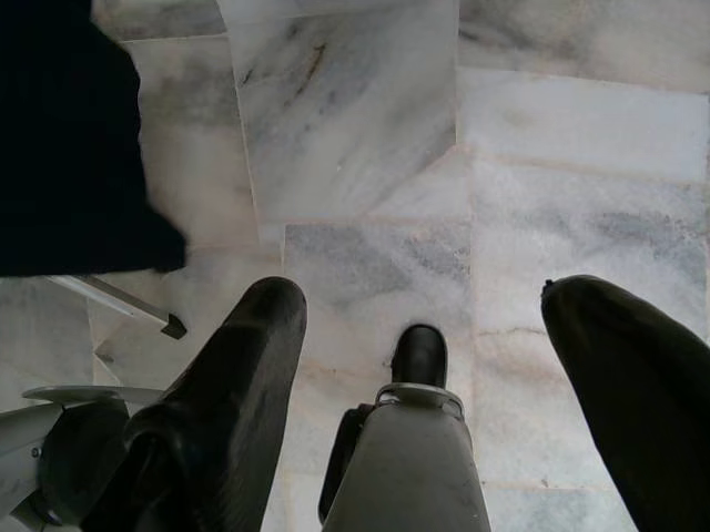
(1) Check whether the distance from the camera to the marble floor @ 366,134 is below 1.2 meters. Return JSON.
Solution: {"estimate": true}
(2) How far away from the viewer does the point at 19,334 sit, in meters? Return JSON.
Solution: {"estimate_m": 0.749}
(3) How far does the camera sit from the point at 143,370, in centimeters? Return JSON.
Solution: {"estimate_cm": 69.9}
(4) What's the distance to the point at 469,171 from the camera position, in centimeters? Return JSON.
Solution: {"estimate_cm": 61.5}
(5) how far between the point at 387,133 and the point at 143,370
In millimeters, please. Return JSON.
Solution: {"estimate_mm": 522}
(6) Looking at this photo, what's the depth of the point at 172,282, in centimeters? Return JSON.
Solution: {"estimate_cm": 69.6}
